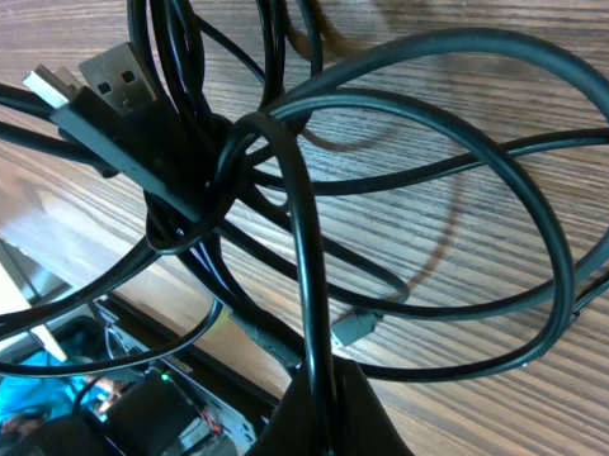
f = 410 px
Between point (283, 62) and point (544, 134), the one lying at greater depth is point (283, 62).
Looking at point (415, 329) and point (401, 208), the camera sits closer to point (401, 208).
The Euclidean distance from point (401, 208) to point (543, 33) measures 0.07 m.
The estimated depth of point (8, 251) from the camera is 1.83 m.
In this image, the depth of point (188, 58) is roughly 0.11 m.
